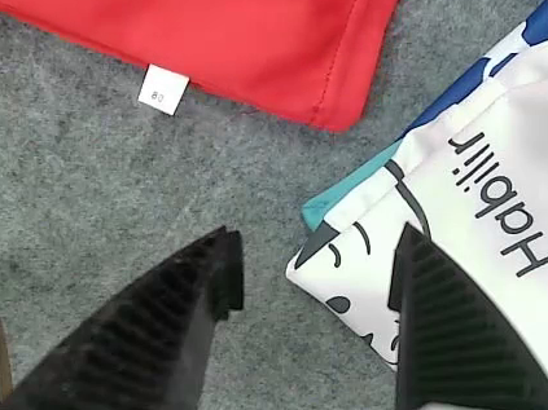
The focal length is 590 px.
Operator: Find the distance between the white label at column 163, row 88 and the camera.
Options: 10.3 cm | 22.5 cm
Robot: 22.5 cm
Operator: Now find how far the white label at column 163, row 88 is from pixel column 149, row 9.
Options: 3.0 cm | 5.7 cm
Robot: 3.0 cm
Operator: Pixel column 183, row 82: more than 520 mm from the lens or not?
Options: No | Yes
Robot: No
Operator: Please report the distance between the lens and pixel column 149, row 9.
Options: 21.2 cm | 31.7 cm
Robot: 21.2 cm
